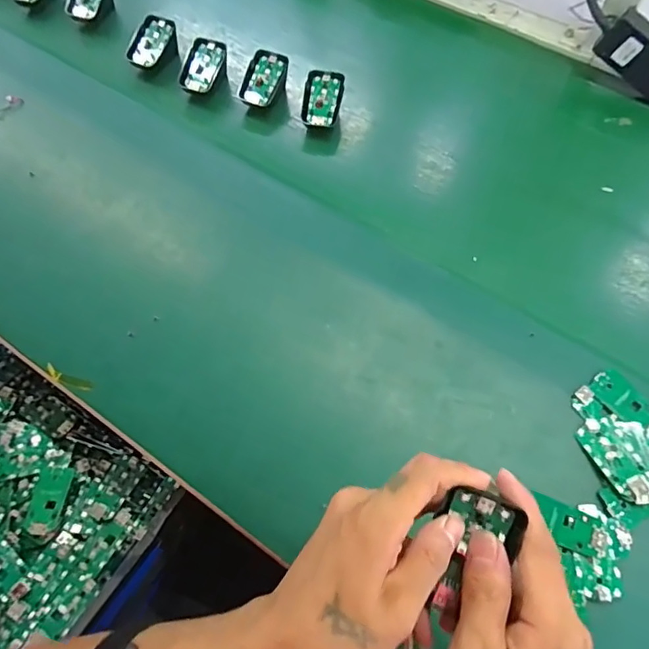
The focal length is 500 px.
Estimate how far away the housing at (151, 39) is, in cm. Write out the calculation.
Opposite edges: (151, 14), (151, 70)
True span ≈ 7.0 cm
Span in the image = 70 - 14 = 56 px
Depth = focal length · true span / span in the image = 500 · 7.0 / 56 = 62.5 cm
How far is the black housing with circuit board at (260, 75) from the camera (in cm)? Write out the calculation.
Opposite edges: (273, 52), (254, 107)
True span ≈ 7.0 cm
Span in the image = √((273 - 254)² + (107 - 52)²) = 58 px
Depth = focal length · true span / span in the image = 500 · 7.0 / 58 = 60.3 cm
